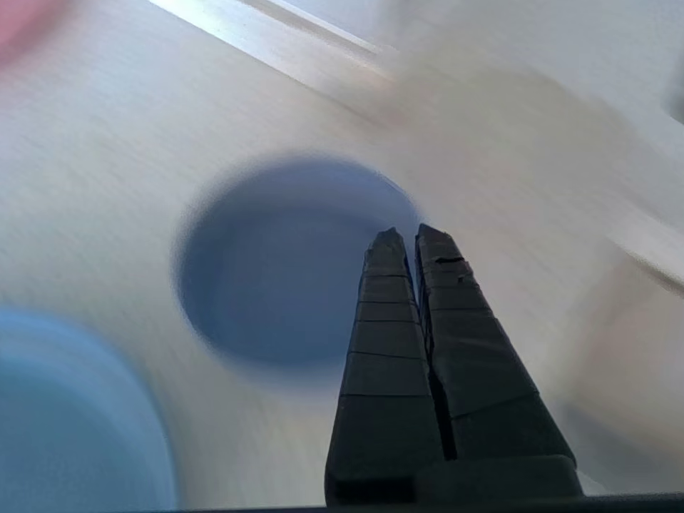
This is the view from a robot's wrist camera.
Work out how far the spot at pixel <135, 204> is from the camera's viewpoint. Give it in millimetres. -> 281 mm
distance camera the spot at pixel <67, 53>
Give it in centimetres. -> 34.2 cm
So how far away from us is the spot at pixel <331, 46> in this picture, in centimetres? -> 30.6 cm
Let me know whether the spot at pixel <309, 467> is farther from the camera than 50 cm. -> no
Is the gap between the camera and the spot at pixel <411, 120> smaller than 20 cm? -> no
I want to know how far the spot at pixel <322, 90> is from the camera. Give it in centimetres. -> 32.2 cm
